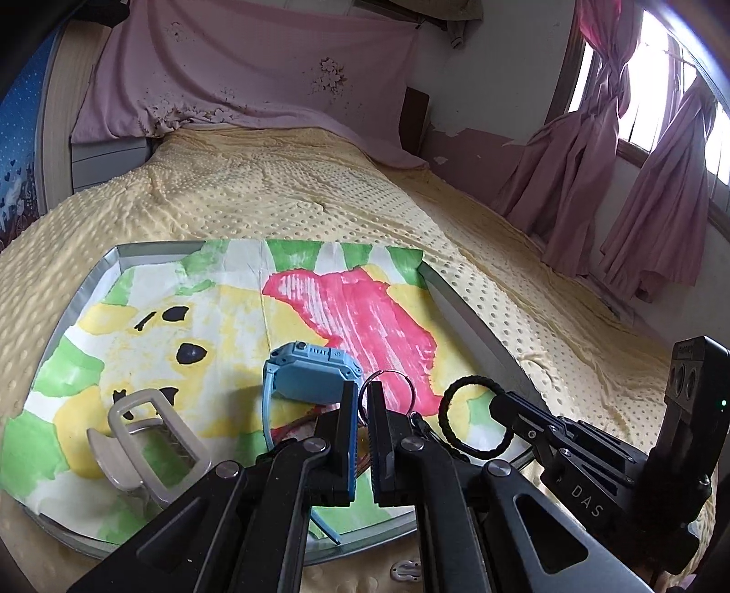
**The grey tray at column 466, row 315 — depth, in centimeters?**
27 cm.

**Ranking pixel column 492, row 106 and the blue watch at column 310, row 374 by distance from the camera, which comes out farther?**
Pixel column 492, row 106.

**Pixel column 551, row 379 and pixel column 270, row 237: which one is nearer to the camera?**
Pixel column 551, row 379.

**What's the distance between the blue watch at column 310, row 374 and the grey tray at column 466, row 315, in centimeters?**
18 cm.

**At what distance from the camera does pixel column 537, row 442 appear, in centimeters?**
12 cm.

**What is the distance between the camera and pixel column 354, row 308, in centimeters?**
27 cm.

**Seen from the camera, which is farther off, pixel column 300, row 228 or pixel column 393, row 96?**
Pixel column 393, row 96.

**How far is pixel column 537, row 442 away from pixel column 354, row 308, in centimeters?**
19 cm.

